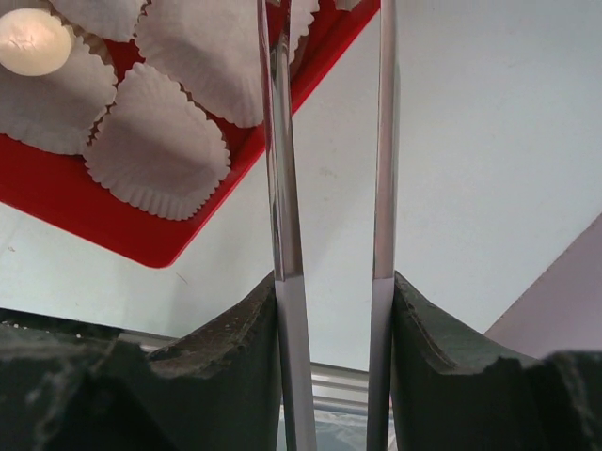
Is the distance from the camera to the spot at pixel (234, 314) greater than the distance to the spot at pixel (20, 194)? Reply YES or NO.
NO

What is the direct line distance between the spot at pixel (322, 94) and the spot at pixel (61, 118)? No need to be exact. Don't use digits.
fourteen centimetres

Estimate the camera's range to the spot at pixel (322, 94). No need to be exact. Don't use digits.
twenty-three centimetres

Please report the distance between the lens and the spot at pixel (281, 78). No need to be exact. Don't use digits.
twelve centimetres

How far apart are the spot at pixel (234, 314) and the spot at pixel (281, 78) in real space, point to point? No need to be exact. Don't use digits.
seven centimetres

